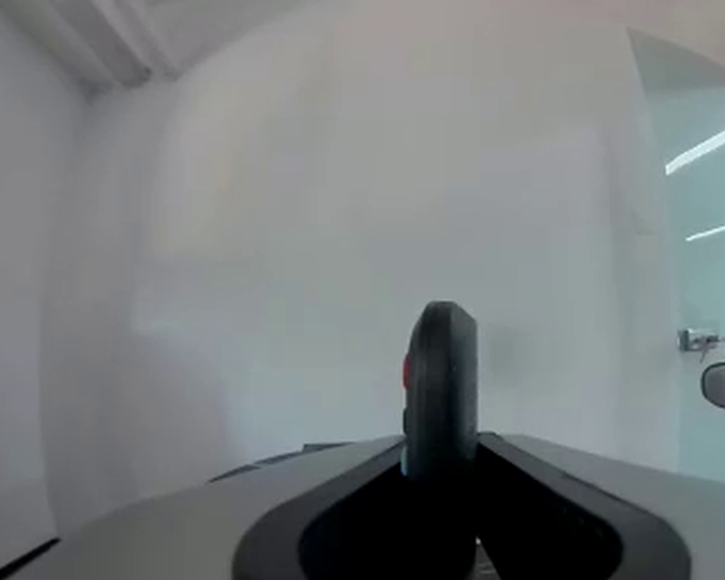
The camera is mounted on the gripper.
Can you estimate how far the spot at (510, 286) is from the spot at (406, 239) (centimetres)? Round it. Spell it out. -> Thirty-six centimetres
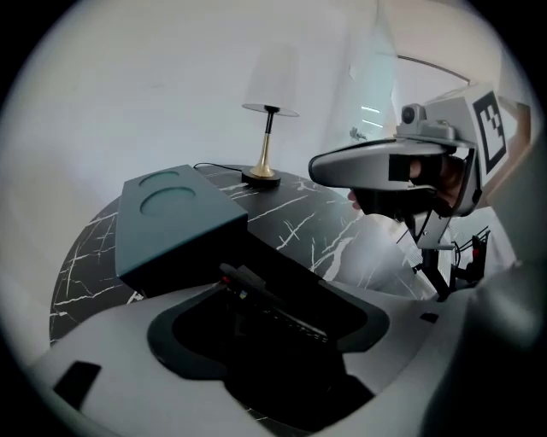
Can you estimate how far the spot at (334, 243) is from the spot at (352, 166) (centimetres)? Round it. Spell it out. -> Nineteen centimetres
